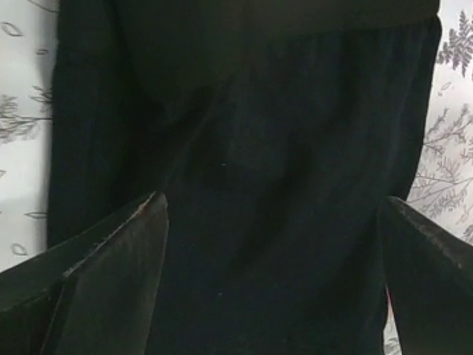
* **measured fingertip distance to the black fabric at pixel column 317, row 27 (cm):** 9
